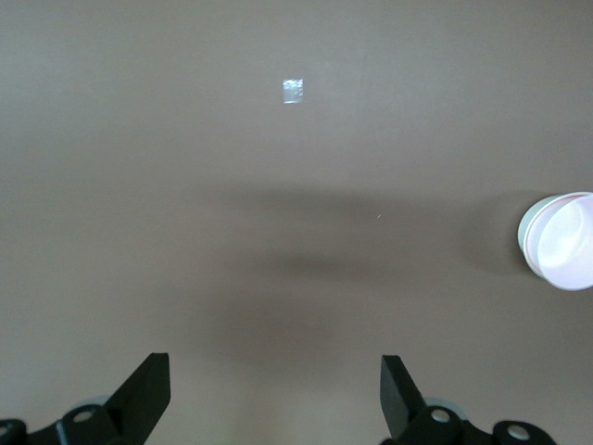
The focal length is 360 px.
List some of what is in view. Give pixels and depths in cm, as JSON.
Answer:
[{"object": "pink bowl", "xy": [567, 244], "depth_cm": 49.8}]

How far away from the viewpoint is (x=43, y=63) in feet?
1.66

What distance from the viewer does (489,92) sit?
452 millimetres

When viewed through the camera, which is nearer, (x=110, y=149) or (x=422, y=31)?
(x=422, y=31)

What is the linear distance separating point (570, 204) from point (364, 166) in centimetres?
28.2

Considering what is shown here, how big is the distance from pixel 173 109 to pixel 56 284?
37.3 centimetres

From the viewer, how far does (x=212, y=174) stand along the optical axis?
526 millimetres

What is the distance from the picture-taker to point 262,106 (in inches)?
19.23

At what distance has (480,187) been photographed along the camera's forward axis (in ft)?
1.60

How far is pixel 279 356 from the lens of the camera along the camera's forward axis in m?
0.60

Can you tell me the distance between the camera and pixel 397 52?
17.74 inches

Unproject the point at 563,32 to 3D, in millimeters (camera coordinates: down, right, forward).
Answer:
(-230, 314, 423)

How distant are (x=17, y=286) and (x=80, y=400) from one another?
0.25m

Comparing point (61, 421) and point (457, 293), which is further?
point (457, 293)

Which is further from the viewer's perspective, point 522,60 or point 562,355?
point 562,355

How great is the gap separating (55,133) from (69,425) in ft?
1.85

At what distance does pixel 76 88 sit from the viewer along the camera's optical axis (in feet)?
1.67

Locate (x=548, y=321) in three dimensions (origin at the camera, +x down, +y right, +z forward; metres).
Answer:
(0.144, 0.378, 0.540)
